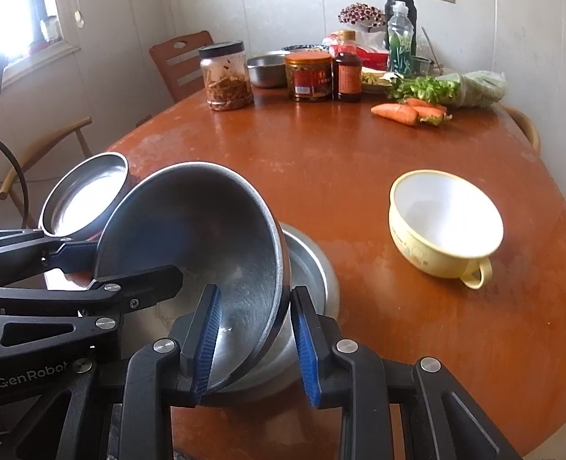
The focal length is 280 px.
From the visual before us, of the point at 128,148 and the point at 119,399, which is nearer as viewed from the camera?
the point at 119,399

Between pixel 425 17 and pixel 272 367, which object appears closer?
pixel 272 367

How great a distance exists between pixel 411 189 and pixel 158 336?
248mm

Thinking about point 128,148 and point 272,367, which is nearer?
point 272,367

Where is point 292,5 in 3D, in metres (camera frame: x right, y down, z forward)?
(0.070, -1.024, 0.970)

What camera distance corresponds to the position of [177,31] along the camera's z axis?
3.938 feet

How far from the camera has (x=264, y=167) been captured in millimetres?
355

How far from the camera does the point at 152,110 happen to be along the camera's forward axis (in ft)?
4.232

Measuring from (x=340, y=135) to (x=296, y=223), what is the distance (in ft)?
0.677

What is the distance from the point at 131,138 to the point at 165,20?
48.35 inches

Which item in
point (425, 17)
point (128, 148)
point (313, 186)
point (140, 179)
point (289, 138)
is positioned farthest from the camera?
point (425, 17)

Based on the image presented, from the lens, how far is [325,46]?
0.803 metres

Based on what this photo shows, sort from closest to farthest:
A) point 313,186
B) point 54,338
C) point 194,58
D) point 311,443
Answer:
point 54,338
point 311,443
point 313,186
point 194,58

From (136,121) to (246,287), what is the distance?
1407 millimetres

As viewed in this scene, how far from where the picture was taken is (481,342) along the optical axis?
0.169 meters

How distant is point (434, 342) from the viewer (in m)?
0.178

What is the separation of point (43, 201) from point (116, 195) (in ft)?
3.146

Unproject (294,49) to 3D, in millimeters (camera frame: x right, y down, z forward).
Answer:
(52, -621, 820)

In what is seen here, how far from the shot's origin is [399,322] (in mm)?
194

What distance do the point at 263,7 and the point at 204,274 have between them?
1369 mm

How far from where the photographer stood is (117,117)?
108.8 centimetres

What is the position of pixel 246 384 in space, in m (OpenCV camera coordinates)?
(-0.018, 0.083, 0.132)

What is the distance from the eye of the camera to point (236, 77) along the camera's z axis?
48.4cm
